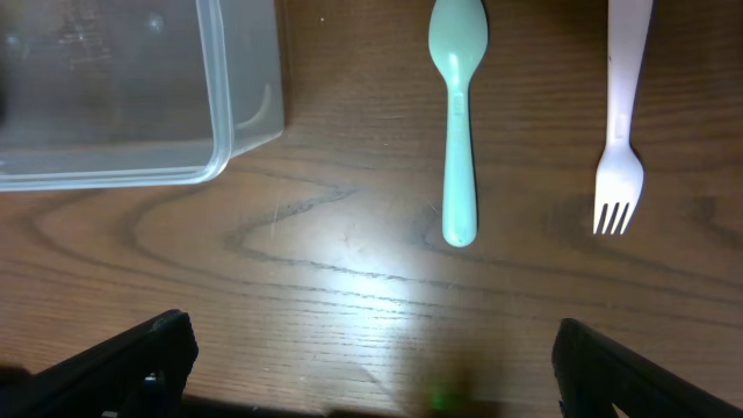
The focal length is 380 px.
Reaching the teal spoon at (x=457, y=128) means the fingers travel 5 centimetres right, 2 centimetres up and 16 centimetres forward.
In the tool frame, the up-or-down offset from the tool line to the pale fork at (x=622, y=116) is 3 centimetres up.
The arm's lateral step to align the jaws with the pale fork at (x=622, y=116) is 15 centimetres right.
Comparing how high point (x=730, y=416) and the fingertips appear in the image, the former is lower.
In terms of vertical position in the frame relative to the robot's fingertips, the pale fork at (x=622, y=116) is further up.
